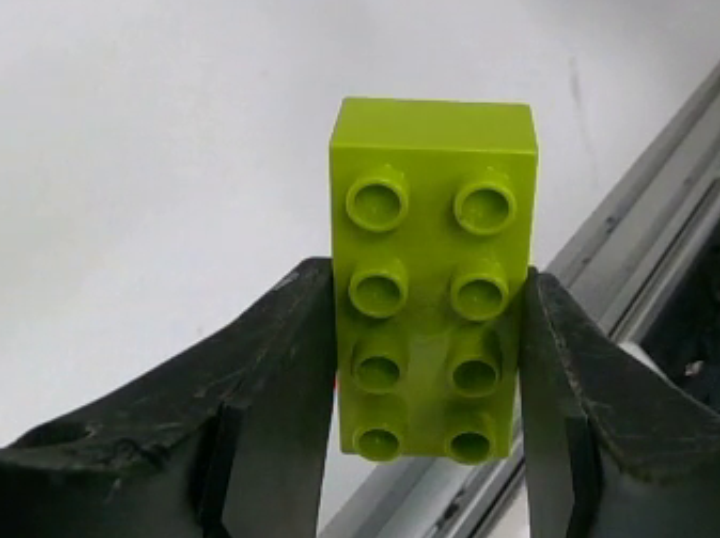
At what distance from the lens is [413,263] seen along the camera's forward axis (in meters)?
0.136

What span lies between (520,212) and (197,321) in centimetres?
30.6

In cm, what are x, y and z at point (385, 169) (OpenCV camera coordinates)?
(0.4, -1.5, 12.8)

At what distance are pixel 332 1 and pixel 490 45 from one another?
114mm

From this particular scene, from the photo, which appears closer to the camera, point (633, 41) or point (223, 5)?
point (223, 5)

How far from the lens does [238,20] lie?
47.7 centimetres

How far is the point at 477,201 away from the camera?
130 mm

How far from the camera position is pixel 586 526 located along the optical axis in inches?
1.23

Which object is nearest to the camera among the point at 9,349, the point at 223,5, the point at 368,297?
the point at 368,297

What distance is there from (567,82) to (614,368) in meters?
0.507

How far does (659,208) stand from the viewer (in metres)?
0.585

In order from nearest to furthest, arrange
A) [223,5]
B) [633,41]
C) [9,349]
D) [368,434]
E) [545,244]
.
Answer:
[368,434]
[9,349]
[223,5]
[545,244]
[633,41]

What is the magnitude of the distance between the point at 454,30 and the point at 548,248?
6.18 inches

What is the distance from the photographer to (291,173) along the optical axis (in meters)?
0.461

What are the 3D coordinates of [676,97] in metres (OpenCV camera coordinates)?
(0.244, -0.132, 0.616)

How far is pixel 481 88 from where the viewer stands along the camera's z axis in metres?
0.537

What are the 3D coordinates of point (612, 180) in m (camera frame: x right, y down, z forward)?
(0.173, -0.061, 0.560)

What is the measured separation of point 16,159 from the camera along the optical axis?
1.329ft

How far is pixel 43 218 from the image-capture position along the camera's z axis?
1.318ft

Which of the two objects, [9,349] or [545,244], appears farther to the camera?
[545,244]

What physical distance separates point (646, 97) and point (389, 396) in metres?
0.570

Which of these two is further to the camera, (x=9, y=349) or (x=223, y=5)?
(x=223, y=5)

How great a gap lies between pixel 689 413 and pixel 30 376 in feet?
1.126
